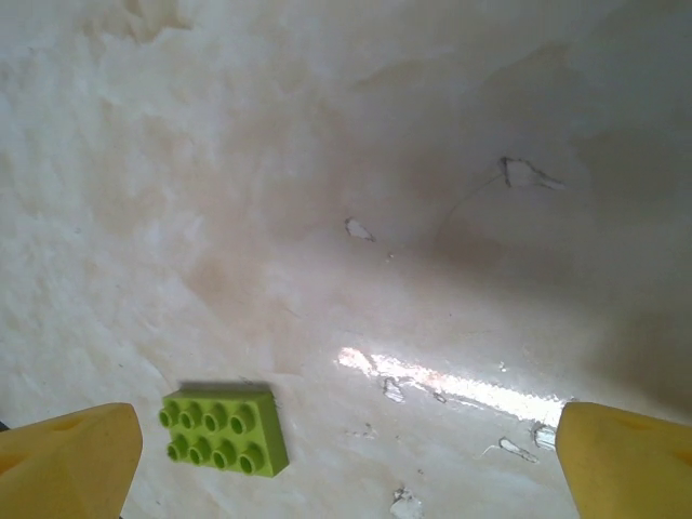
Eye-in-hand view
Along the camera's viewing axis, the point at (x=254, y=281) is 17 cm out.
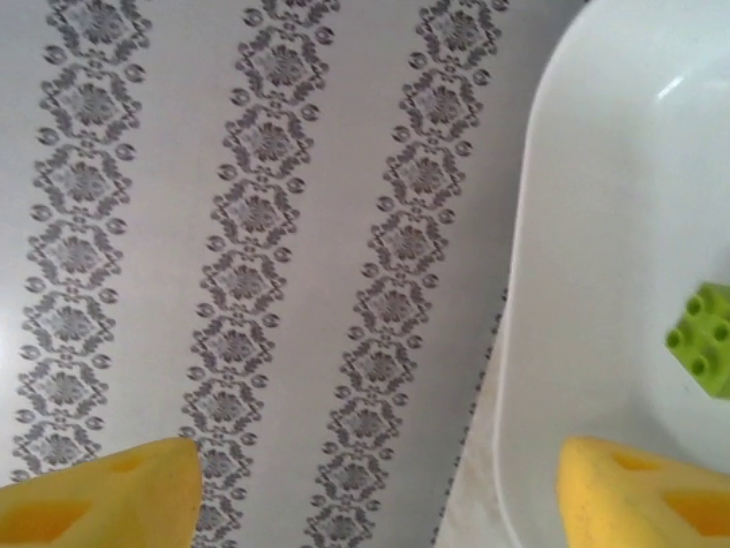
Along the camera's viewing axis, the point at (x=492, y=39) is 43 cm out.
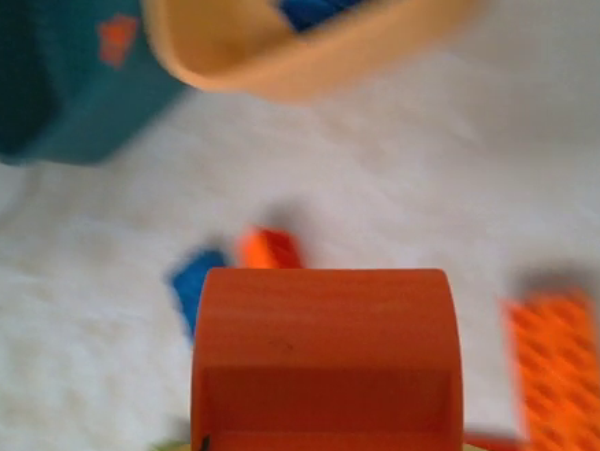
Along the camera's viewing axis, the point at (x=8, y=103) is 38 cm out.
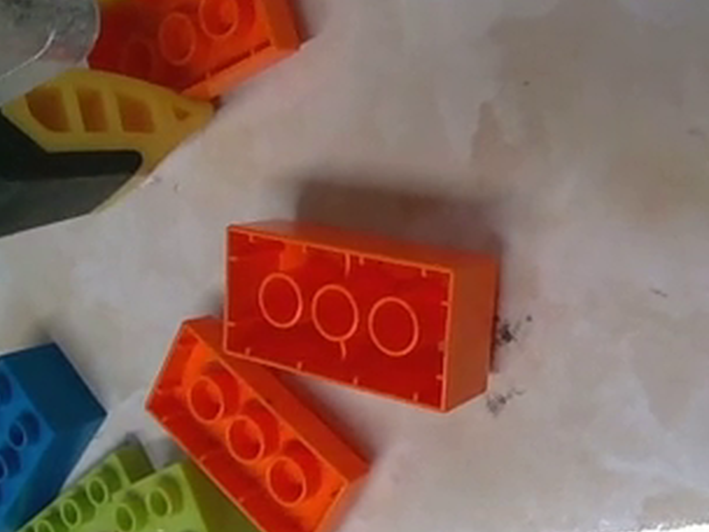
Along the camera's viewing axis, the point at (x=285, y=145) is 24 cm out.
